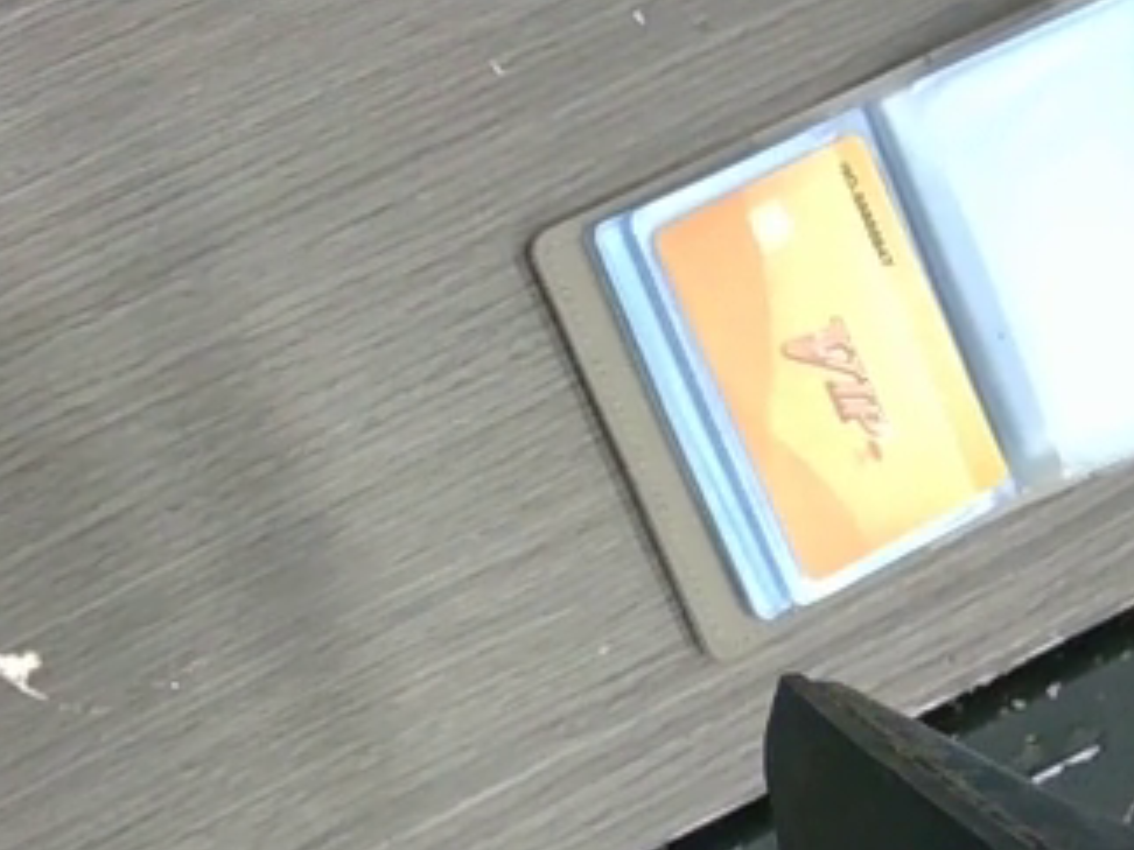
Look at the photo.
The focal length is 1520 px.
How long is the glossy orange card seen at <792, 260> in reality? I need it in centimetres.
The longest measurement of the glossy orange card seen at <792, 260> is around 8.5 centimetres.
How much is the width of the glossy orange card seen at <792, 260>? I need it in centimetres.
The true width of the glossy orange card seen at <792, 260> is 5.3 centimetres.
